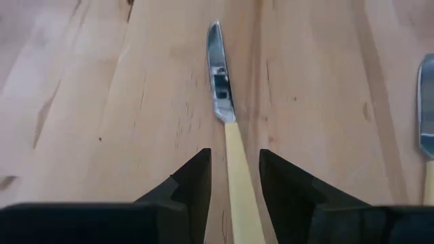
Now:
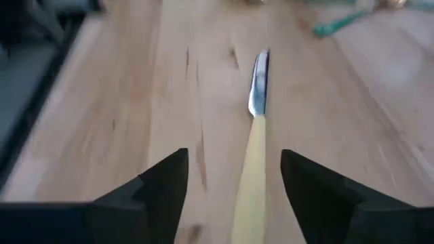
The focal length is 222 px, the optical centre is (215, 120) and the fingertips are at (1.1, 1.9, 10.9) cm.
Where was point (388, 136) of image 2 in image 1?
[247, 119]
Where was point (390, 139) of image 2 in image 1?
[247, 122]
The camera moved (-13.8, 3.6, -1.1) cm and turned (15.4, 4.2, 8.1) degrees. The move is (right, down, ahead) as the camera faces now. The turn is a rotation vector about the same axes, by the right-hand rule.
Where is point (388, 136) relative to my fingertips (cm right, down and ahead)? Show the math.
Same point in image 1: (247, 119)
Lens distortion: small
With the camera's turn undone = (247, 119) rotated by (-15.4, -4.2, -8.1) degrees = (235, 176)
Disparity in x = 235 - 388 = -153 px
Pixels from centre = 235 - 215 = 20 px
Depth = (focal length * move right - pixels from centre * move ahead) / disparity = (222 * (-13.8) - 20 * (-1.1)) / (-153) = (-3063.6 - (-22)) / (-153) = -3041.6 / (-153) = 19.9 cm
Right of the camera: about 15.7 cm
Down from the camera: about 1.5 cm
Offset = (right, down, depth) - fingertips = (15.7, 1.5, 19.9) - (1.1, 1.9, 10.9) = (14.6, -0.4, 9.0) cm
Between the fingers? no
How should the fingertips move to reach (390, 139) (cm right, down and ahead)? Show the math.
Same point in image 1: (247, 122)
Lens distortion: small
With the camera's turn undone = (247, 122) rotated by (-15.4, -4.2, -8.1) degrees = (236, 179)
Disparity in x = 236 - 390 = -154 px
Pixels from centre = 236 - 215 = 21 px
Depth = (focal length * move right - pixels from centre * move ahead) / disparity = (222 * (-13.8) - 21 * (-1.1)) / (-154) = (-3063.6 - (-23.1)) / (-154) = -3040.5 / (-154) = 19.7 cm
Right of the camera: about 15.7 cm
Down from the camera: about 1.7 cm
Offset = (right, down, depth) - fingertips = (15.7, 1.7, 19.7) - (1.1, 1.9, 10.9) = (14.6, -0.2, 8.8) cm
Between the fingers? no
